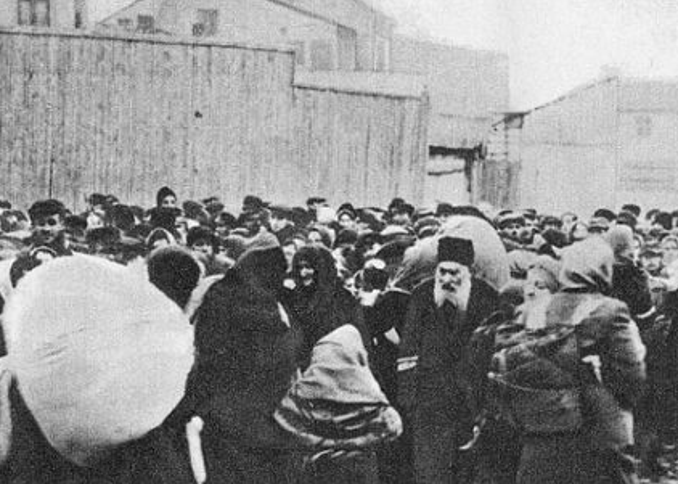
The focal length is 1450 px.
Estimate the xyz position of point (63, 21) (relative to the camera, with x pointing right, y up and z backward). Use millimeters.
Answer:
(-8312, 6652, -43614)

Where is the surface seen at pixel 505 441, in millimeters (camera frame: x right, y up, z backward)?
(899, -1080, -7941)

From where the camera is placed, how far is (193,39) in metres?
28.9

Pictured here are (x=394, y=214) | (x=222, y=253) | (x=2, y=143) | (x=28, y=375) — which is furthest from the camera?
(x=2, y=143)

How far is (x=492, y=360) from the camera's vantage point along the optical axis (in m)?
7.69

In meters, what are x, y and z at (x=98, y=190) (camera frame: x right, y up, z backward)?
(-4.63, 0.99, -27.84)

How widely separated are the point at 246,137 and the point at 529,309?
880 inches

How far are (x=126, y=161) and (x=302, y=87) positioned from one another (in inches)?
179

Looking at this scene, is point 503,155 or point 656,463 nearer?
point 656,463

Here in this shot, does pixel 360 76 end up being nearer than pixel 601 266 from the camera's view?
No

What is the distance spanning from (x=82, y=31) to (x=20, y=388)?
23.0 metres

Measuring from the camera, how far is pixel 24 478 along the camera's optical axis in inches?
211

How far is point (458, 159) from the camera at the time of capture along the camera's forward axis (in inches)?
1623

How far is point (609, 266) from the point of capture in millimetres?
7567

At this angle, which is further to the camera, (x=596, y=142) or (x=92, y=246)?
(x=596, y=142)

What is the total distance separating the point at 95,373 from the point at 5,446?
1.48ft

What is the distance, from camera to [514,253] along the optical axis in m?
11.0

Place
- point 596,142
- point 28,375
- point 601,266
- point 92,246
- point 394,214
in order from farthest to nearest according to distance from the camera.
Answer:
point 596,142 > point 394,214 > point 92,246 > point 601,266 > point 28,375

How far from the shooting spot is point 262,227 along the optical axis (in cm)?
1446

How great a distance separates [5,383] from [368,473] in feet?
8.36

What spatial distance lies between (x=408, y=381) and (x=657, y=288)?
198 inches

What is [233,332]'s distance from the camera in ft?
25.0

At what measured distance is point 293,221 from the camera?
17.0 m
